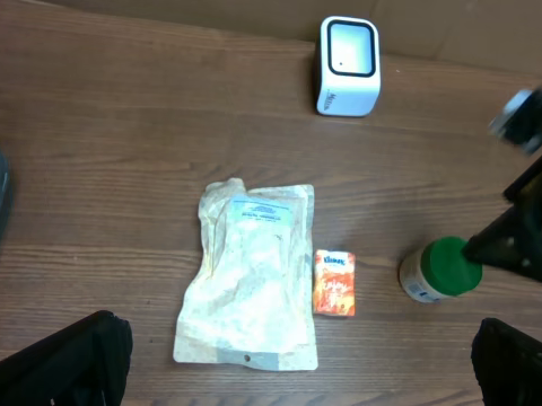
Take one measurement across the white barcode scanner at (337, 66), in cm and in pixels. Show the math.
Actual size ≈ 9.2 cm
Edges: (315, 66), (378, 66)
Apparent size = 378 - 315 = 63 px
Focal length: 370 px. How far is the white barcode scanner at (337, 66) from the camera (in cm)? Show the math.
Distance = focal length · actual size / apparent size = 370 · 9.2 / 63 = 54.0 cm
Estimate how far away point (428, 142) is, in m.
0.587
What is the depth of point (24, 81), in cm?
49.3
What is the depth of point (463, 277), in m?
0.409
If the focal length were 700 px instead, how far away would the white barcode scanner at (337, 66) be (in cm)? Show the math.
Distance = focal length · actual size / apparent size = 700 · 9.2 / 63 = 102.2 cm
